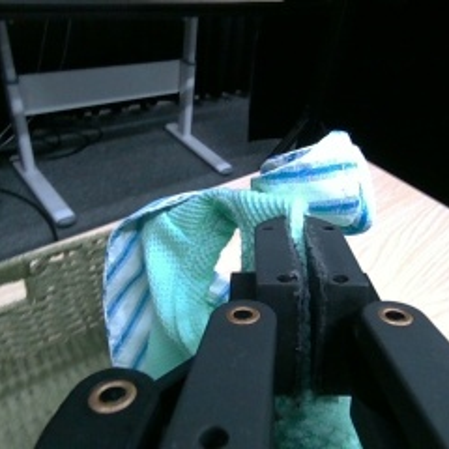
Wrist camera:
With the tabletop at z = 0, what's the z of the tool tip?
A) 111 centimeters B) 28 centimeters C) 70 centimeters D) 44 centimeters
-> B)
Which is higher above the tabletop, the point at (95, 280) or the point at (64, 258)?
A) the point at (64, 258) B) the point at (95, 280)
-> A)
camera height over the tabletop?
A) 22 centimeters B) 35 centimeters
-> B)
